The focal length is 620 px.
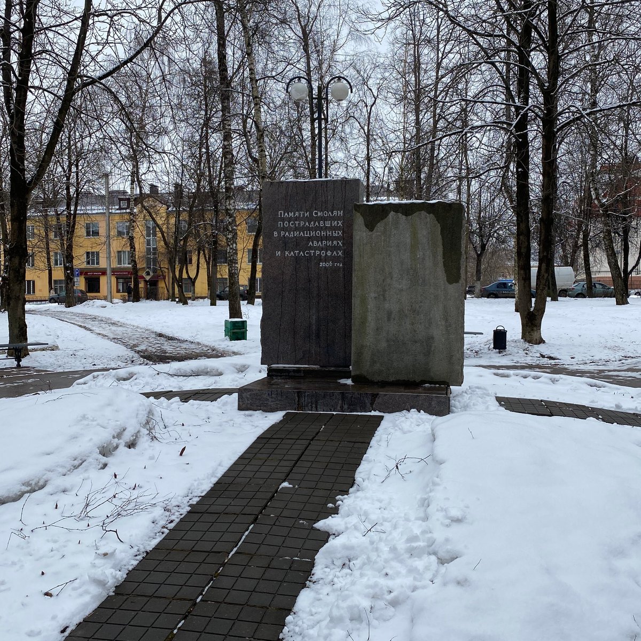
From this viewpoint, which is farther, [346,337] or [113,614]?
[346,337]

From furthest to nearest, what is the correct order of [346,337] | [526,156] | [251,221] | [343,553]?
[251,221], [526,156], [346,337], [343,553]

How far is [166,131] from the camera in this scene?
1197 centimetres

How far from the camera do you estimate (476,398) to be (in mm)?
7285

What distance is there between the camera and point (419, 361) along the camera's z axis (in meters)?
7.18

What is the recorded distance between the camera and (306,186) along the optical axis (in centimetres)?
783

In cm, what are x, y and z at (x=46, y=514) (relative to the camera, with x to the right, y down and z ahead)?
(-176, 125, 400)

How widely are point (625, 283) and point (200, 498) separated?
100 feet

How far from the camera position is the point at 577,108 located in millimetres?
11352

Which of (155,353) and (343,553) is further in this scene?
(155,353)

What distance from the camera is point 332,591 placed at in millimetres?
3170

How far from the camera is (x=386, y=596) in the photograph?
3.04 m

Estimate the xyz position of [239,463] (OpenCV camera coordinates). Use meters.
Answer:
(-0.68, 1.20, 5.21)

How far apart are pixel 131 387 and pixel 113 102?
616 cm

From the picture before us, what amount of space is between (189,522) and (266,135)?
920 inches

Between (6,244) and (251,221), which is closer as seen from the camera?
(6,244)

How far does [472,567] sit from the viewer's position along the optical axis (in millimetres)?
3039

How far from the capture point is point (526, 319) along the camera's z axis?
1409cm

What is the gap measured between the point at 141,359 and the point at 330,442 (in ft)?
28.3

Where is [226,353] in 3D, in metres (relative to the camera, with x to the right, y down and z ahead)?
(-2.14, 0.76, 14.08)

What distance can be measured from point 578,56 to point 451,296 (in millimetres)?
9008

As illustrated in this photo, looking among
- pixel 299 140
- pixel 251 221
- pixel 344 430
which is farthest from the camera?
pixel 251 221

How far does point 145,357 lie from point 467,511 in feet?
36.8
